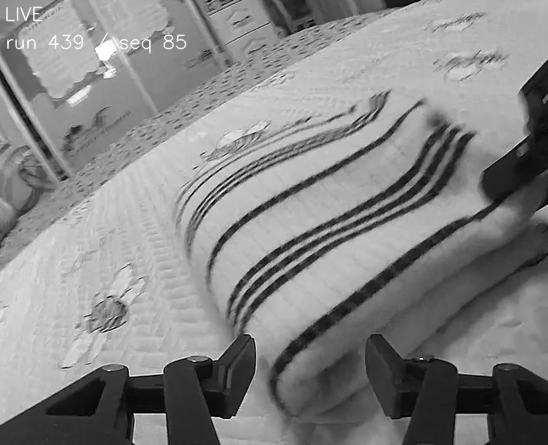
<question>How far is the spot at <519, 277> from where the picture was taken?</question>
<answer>175 millimeters</answer>
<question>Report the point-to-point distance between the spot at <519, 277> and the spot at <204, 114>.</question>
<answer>949 millimeters</answer>
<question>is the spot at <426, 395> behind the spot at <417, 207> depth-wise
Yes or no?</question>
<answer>No</answer>
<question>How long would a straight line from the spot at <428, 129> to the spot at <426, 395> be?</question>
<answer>178 millimeters</answer>
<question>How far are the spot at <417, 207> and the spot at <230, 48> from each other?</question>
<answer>2502 millimeters</answer>
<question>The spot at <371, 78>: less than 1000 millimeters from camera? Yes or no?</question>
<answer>Yes</answer>
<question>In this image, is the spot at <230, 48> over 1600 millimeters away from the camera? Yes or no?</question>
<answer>Yes</answer>
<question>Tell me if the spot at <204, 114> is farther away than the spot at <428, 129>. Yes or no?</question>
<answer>Yes</answer>
